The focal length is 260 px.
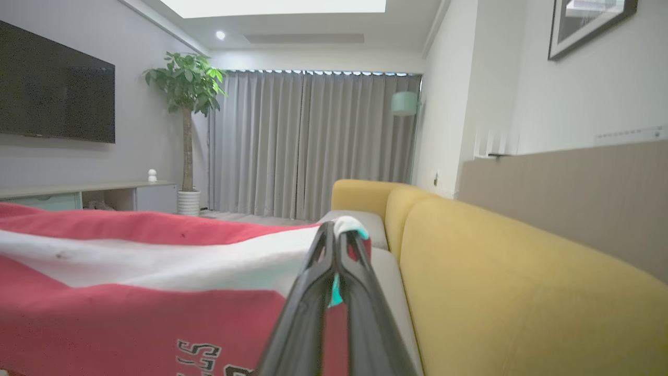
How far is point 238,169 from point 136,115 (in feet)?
4.530

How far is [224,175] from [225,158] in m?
0.255

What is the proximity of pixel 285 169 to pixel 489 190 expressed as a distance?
293.9cm

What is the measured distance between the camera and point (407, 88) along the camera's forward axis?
3333mm

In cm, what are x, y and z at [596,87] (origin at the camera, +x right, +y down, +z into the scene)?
(96.5, -44.9, 89.6)

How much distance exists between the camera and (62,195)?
1.744m

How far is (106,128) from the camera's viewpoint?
2.257m

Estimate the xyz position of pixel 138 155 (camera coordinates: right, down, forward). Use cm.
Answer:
(-210.3, -57.5, 270.0)

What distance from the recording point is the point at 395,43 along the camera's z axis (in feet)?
10.219

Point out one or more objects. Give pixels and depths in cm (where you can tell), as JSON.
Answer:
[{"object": "garment", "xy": [130, 314]}, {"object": "potted plant", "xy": [186, 83], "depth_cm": 281.5}, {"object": "television", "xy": [52, 89], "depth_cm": 180.5}]

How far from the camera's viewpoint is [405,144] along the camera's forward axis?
343.3 cm

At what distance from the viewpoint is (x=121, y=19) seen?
232.1 cm

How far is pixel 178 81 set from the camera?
278.3 centimetres

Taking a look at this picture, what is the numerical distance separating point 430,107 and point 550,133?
5.141 feet

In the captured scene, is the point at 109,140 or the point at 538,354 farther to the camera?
the point at 109,140

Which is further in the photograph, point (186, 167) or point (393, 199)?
point (186, 167)

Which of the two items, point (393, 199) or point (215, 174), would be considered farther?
point (215, 174)

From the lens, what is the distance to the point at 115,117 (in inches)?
94.68
